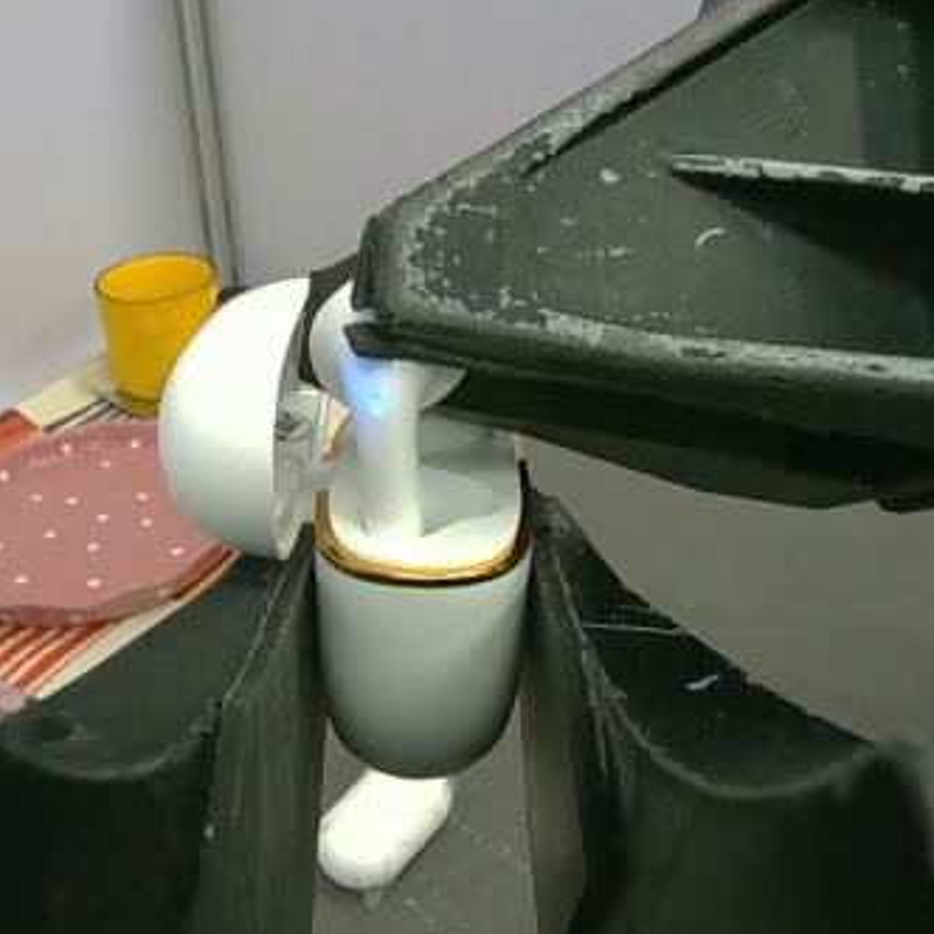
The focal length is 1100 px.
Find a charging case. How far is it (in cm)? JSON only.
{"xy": [423, 617], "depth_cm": 10.7}
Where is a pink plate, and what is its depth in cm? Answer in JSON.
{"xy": [68, 533], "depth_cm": 66.3}
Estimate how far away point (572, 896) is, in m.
0.082
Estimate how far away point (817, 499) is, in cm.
14.5
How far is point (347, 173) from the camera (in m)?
0.929
